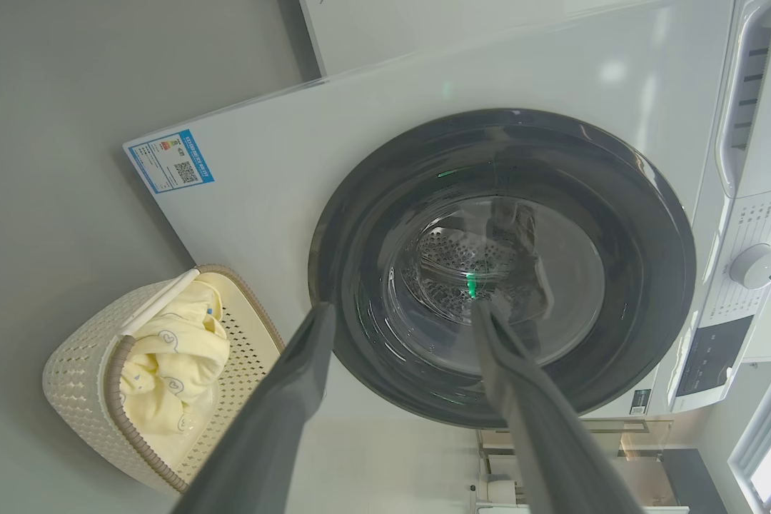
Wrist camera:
### Where is the small blue label located with respect to the camera? Answer as x, y, z in m, with axes x right, y down, z forward.
(-0.281, -0.149, 0.426)

